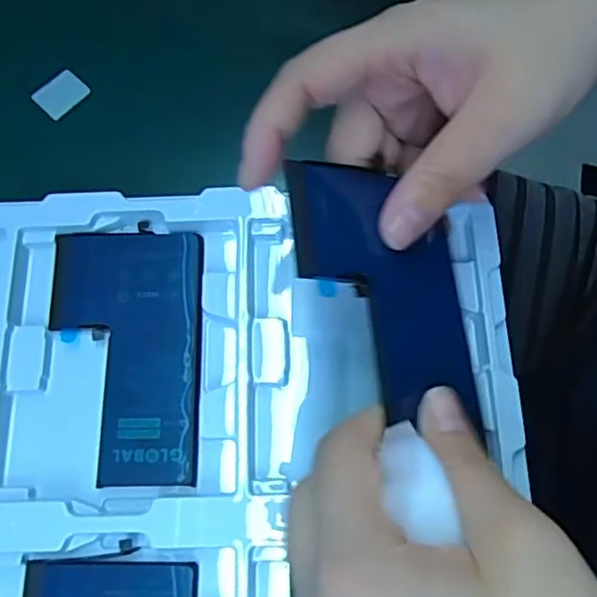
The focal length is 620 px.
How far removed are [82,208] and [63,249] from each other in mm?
21

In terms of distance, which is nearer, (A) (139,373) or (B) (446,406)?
(B) (446,406)

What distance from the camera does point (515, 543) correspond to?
0.508 ft

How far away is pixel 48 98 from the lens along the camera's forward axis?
0.319m

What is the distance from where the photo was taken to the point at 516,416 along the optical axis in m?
0.245

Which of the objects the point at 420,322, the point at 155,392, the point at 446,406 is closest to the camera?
the point at 446,406

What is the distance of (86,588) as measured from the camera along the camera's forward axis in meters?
0.237

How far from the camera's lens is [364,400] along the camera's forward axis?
253 millimetres

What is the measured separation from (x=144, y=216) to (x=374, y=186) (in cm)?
11.1

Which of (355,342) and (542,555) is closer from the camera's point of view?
(542,555)

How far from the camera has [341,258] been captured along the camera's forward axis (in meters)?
0.216

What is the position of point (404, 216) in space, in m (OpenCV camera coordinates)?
(0.037, -0.028, 0.217)

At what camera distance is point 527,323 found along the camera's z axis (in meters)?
0.416

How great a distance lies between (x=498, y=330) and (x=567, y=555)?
0.118m

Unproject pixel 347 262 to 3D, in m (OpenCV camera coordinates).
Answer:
(0.017, -0.013, 0.217)

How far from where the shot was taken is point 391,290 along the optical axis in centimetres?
22.2

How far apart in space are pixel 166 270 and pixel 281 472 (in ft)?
0.328

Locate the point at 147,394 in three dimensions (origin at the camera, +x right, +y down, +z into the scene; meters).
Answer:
(-0.063, 0.040, 0.258)

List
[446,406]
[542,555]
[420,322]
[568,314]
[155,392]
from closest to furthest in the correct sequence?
[542,555]
[446,406]
[420,322]
[155,392]
[568,314]

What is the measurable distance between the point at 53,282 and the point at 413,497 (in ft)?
0.612

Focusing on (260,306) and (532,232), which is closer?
(260,306)

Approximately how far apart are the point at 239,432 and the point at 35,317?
103 millimetres

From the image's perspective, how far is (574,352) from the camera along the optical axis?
0.372 meters
